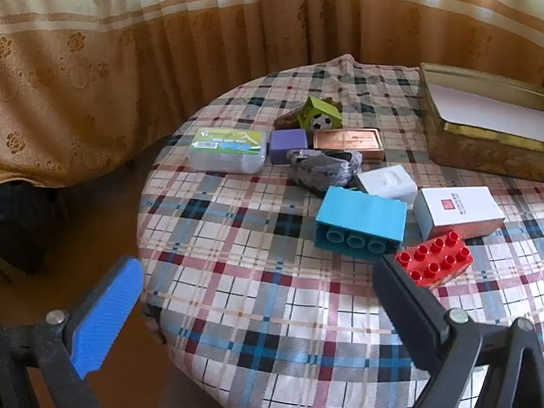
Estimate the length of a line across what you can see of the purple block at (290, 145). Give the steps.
Physical size ≈ 3.7 cm
Opposite edges: (270, 147), (307, 145)
Size in the image = √((307 − 270)² + (147 − 145)²) = 37 px
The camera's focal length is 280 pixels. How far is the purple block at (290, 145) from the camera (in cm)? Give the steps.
Distance = focal length × physical size / size in the image = 280 × 3.7 / 37 = 28.0 cm
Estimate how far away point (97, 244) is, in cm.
99.0
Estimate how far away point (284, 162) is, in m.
0.284
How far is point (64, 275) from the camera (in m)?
0.874
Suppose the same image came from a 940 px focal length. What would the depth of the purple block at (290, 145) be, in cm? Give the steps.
Distance = focal length × physical size / size in the image = 940 × 3.7 / 37 = 94.0 cm
